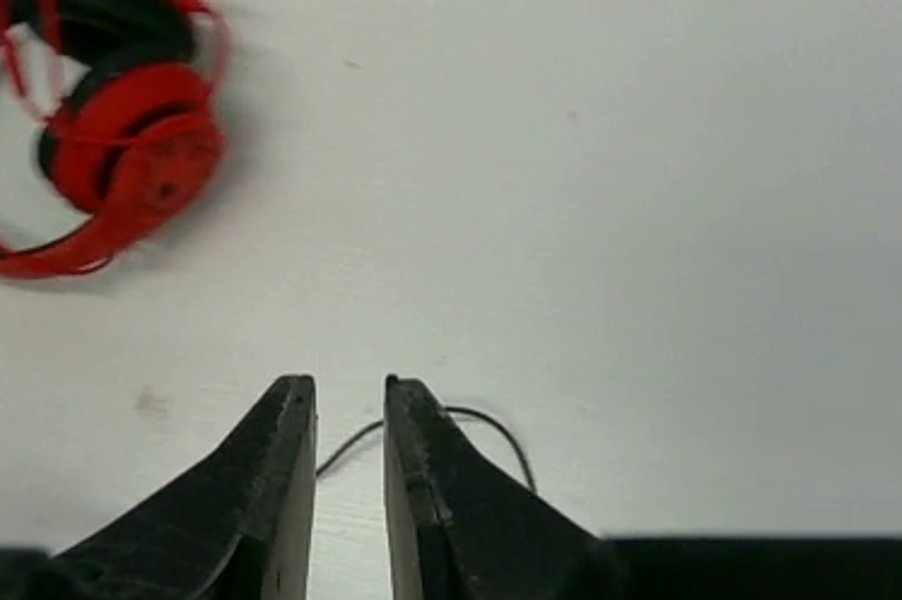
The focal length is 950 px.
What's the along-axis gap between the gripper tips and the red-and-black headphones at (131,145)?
Roughly 22.7 centimetres ahead of the tips.
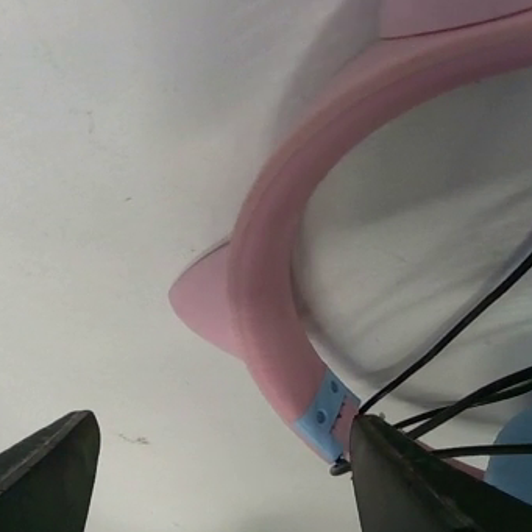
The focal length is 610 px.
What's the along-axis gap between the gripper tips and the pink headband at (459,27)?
Roughly 3.6 centimetres ahead of the tips.
